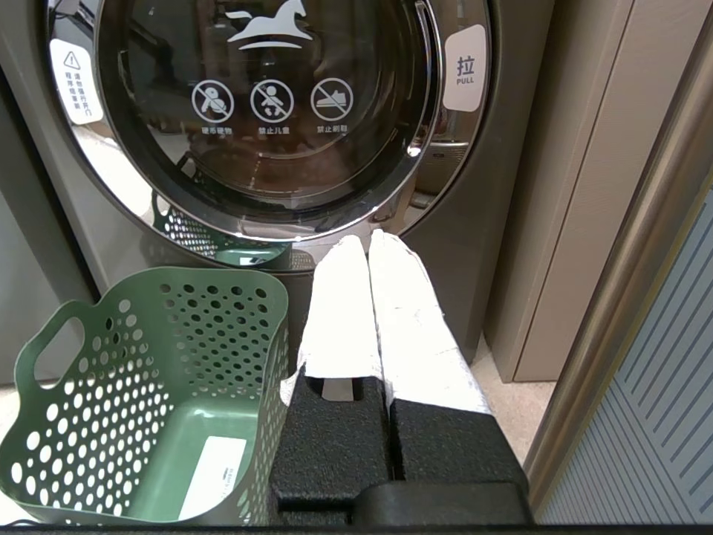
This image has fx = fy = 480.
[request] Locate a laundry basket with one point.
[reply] [147, 394]
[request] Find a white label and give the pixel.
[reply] [214, 475]
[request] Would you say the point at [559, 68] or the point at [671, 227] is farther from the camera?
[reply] the point at [559, 68]
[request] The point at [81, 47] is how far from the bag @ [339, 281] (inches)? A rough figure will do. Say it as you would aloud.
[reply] not visible
